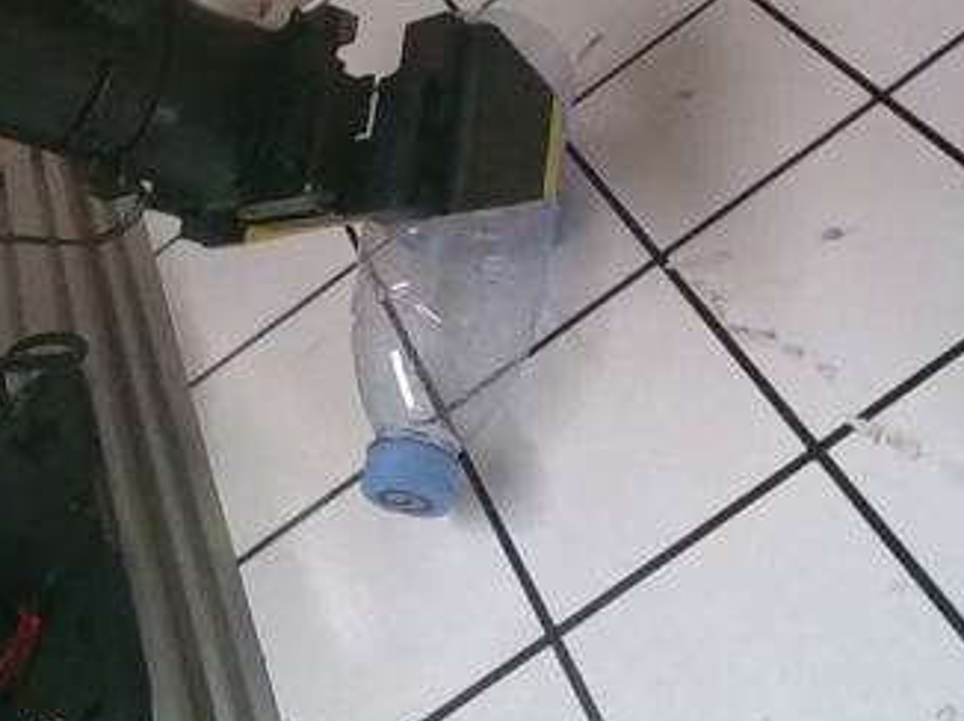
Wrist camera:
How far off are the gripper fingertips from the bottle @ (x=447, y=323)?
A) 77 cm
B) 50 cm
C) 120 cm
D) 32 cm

D

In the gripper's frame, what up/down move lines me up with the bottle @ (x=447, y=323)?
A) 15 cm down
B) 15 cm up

A

